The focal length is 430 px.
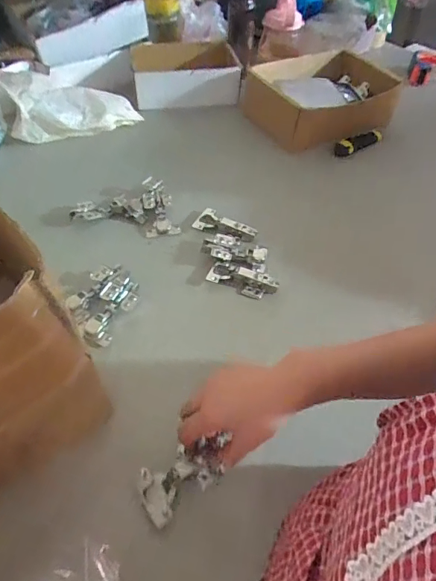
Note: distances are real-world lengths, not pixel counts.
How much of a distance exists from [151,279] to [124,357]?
0.145 meters

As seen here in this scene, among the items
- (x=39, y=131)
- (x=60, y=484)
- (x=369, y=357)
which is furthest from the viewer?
(x=39, y=131)

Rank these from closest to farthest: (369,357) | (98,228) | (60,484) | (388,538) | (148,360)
1. (388,538)
2. (369,357)
3. (60,484)
4. (148,360)
5. (98,228)

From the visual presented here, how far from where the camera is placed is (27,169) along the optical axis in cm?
92.2

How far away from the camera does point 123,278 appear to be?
0.651 metres

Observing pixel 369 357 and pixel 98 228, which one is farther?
pixel 98 228

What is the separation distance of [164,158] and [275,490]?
2.312ft

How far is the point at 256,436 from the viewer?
43.8 centimetres

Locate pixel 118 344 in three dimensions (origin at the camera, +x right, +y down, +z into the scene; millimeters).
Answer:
(-137, 74, 601)

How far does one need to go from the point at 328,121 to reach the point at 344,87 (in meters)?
0.146

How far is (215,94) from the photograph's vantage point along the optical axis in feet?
3.528

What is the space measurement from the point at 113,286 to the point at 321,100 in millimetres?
723

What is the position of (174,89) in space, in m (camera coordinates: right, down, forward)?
(-0.106, -0.492, 1.052)

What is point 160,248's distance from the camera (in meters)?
0.737

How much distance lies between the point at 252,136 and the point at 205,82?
16.8 centimetres

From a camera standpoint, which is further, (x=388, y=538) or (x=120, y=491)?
(x=120, y=491)

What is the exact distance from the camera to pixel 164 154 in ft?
3.060

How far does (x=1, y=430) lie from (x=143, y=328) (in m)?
0.254

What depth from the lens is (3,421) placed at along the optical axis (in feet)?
1.264

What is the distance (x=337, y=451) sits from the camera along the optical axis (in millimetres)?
547

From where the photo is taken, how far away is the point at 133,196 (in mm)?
786

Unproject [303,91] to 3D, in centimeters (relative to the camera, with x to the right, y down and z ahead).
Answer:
(20.7, -48.1, 103.0)

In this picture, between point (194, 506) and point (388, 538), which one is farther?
point (194, 506)
